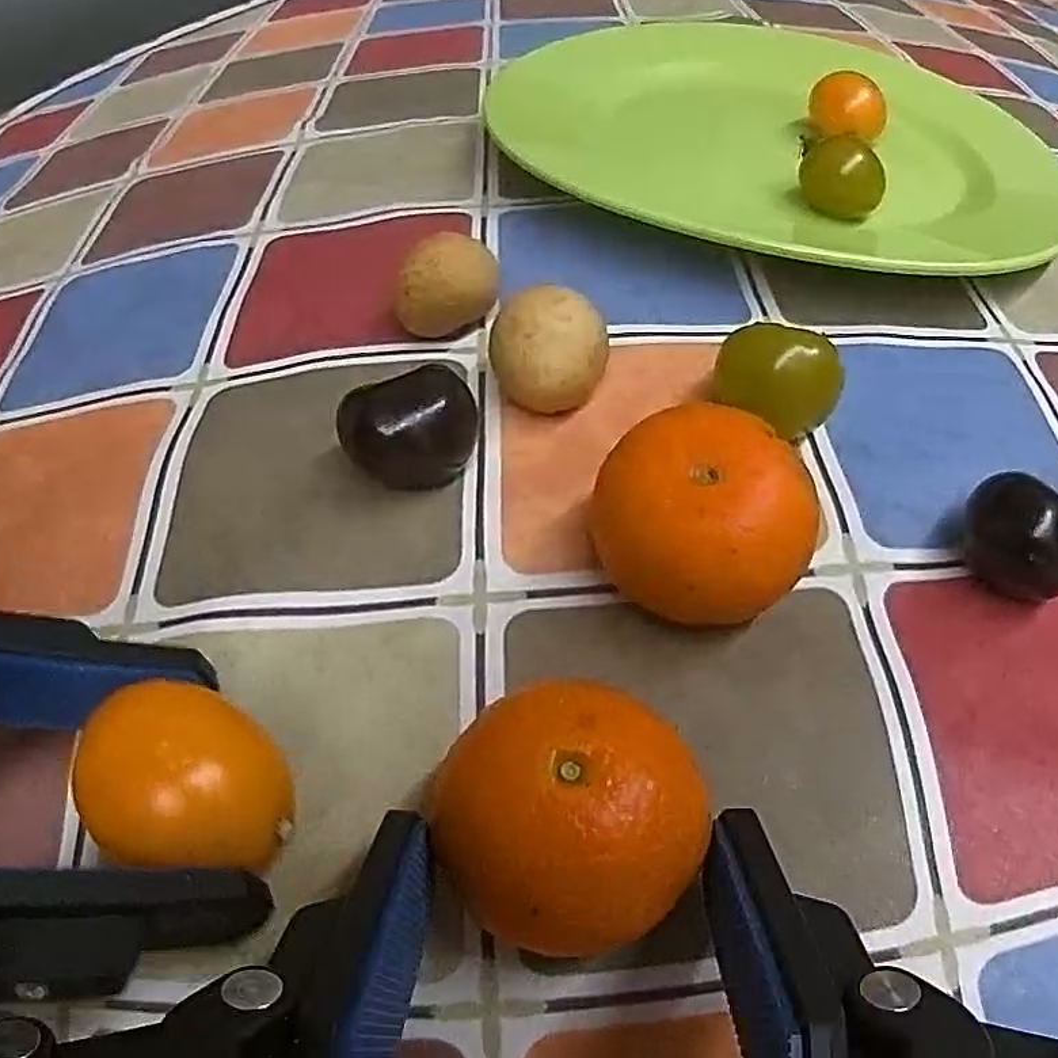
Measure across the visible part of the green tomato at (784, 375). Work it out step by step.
Real size ≈ 2.8 cm
Endpoints: (723, 342), (836, 404)
Apparent size = √((836 - 723)² + (404 - 342)²) = 129 px
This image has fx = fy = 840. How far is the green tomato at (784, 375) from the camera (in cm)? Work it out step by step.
Depth = focal length · real size / apparent size = 840 · 2.8 / 129 = 18.2 cm
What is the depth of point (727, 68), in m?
0.307
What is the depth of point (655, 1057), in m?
0.114
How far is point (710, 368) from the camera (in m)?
0.200
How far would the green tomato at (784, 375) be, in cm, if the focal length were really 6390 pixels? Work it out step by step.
Depth = focal length · real size / apparent size = 6390 · 2.8 / 129 = 138.7 cm
